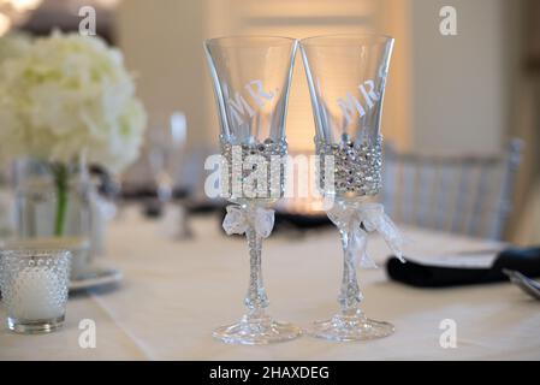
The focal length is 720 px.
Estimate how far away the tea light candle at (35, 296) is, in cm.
84.2
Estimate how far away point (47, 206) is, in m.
1.45
